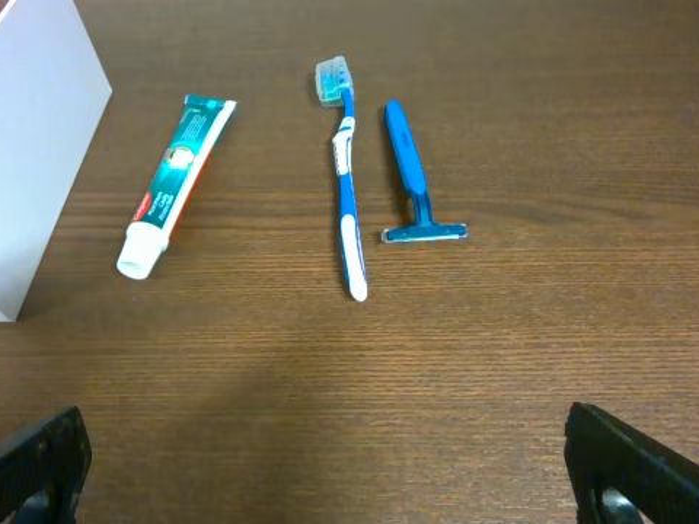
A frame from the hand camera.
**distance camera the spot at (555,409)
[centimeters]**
20.8

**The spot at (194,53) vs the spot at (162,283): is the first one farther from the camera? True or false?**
True.

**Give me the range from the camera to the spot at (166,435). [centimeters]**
19.6

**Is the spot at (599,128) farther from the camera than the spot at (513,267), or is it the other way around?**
spot at (599,128)

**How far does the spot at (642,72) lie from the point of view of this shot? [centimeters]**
35.4

